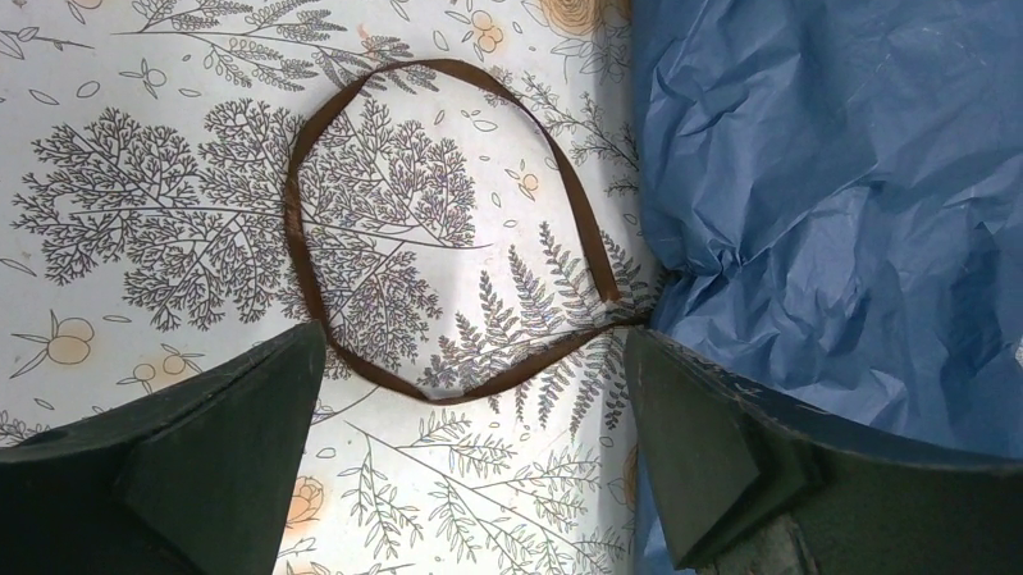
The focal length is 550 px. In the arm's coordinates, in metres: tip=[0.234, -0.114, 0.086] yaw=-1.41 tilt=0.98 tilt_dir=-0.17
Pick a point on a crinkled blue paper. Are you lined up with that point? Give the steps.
Crinkled blue paper: pixel (829, 78)
Going straight down, the gripper lands at: (391, 325)
Offset right in the picture ≈ 0.159 m
Offset up in the picture ≈ 0.101 m
Picture right, in the arm's axes = (cos(yaw), sin(yaw)) = (cos(-1.41), sin(-1.41)) = (0.160, -0.987)
Picture up, in the arm's axes = (-sin(yaw), cos(yaw)) = (0.987, 0.160)
Move = offset right × picture right + offset up × picture up = 0.159 × (0.160, -0.987) + 0.101 × (0.987, 0.160) = (0.125, -0.141) m
Goal = tip + move = (0.234, -0.114) + (0.125, -0.141) = (0.359, -0.255) m
Distance to move = √(0.125² + (-0.141)²) = 0.188 m
Lined up (within 0.02 m)? 0.188 ≥ 0.02, so no
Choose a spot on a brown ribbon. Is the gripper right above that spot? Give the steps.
Brown ribbon: pixel (459, 69)
Going straight down, the gripper lands at: (391, 325)
Offset right in the picture ≈ 0.027 m
Offset up in the picture ≈ 0.106 m
Picture right, in the arm's axes = (cos(yaw), sin(yaw)) = (cos(-1.41), sin(-1.41)) = (0.160, -0.987)
Picture up, in the arm's axes = (-sin(yaw), cos(yaw)) = (0.987, 0.160)
Move = offset right × picture right + offset up × picture up = 0.027 × (0.160, -0.987) + 0.106 × (0.987, 0.160) = (0.109, -0.010) m
Goal = tip + move = (0.234, -0.114) + (0.109, -0.010) = (0.343, -0.124) m
Distance to move = √(0.109² + (-0.010)²) = 0.109 m
Lined up (within 0.02 m)? 0.109 ≥ 0.02, so no
